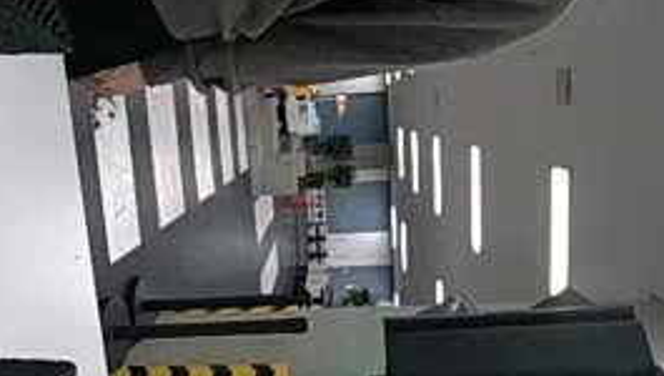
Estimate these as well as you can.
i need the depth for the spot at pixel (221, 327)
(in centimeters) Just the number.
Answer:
228.0
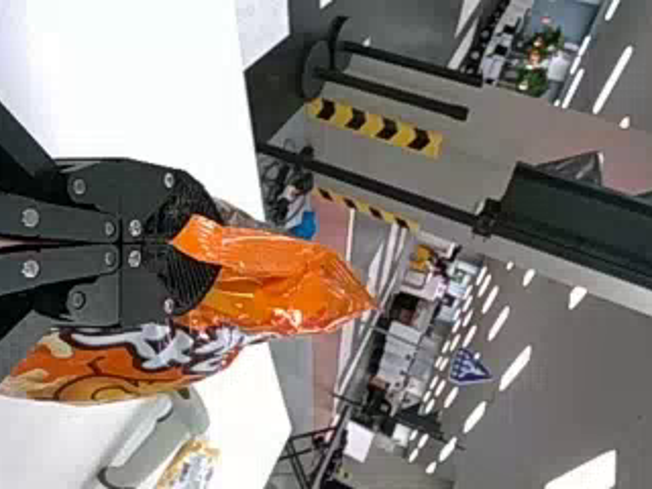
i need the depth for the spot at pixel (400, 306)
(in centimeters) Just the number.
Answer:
1067.5
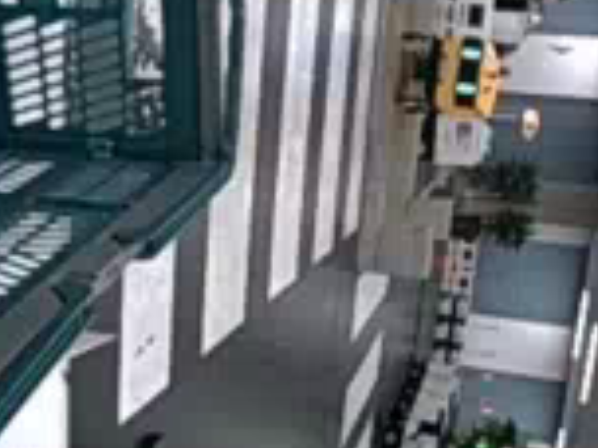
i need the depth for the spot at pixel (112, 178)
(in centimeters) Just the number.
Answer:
47.9
